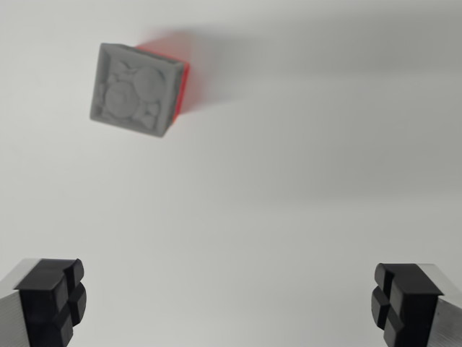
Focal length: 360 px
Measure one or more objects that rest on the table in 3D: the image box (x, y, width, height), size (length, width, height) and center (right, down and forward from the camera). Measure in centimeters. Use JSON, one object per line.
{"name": "gray and red box", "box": [90, 43, 100, 94], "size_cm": [5.7, 5.7, 10.8], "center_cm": [-6.9, -7.5, 31.5]}

